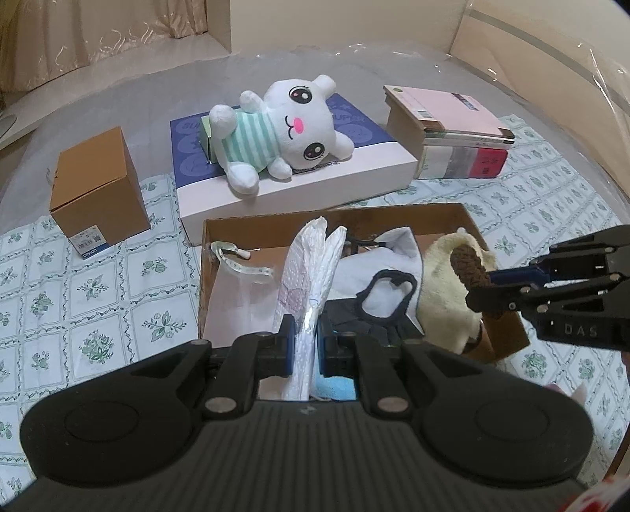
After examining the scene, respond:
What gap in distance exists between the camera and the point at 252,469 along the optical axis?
0.041 meters

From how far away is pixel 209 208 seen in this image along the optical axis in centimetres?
33.0

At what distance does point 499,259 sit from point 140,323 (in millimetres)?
498

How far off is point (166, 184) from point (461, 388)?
479mm

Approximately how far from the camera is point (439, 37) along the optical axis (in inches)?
44.20

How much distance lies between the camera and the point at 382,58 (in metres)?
0.983

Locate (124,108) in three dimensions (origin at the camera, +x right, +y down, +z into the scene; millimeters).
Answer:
(-490, -381, 608)

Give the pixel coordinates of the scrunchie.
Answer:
[469, 264]

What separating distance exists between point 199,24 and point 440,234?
1.682 metres

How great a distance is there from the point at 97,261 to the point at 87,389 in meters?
0.366

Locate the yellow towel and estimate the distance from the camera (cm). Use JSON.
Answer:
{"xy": [453, 295], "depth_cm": 25.5}

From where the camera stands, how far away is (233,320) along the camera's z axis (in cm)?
25.9

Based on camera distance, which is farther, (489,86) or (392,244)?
(489,86)

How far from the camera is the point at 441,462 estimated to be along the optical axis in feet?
0.131

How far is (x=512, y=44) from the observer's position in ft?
2.894

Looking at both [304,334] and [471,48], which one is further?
[471,48]

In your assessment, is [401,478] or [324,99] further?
[324,99]

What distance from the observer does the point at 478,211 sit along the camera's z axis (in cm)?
44.0

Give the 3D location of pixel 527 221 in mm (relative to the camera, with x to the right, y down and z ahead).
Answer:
(407, -53, 434)
